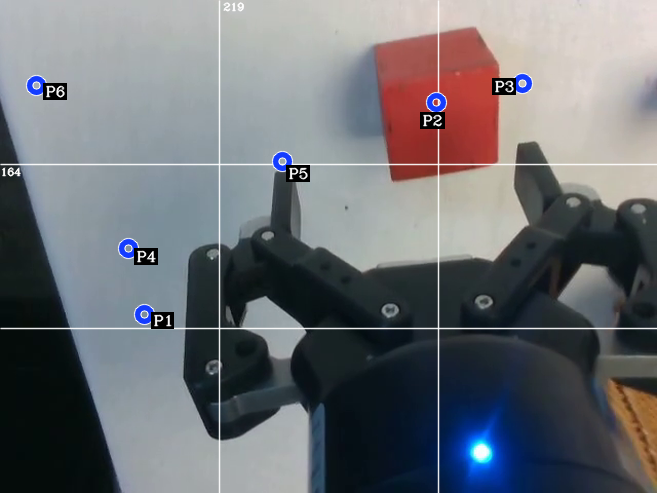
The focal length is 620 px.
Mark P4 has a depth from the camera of thirty-eight centimetres.
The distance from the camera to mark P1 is forty-one centimetres.
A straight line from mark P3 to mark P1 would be twenty-seven centimetres long.
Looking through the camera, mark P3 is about thirty-two centimetres away.
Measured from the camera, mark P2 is twenty-seven centimetres away.
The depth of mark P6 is thirty-two centimetres.
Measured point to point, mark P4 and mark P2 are twenty-one centimetres apart.
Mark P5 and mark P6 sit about thirteen centimetres from each other.
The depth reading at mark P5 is thirty-four centimetres.
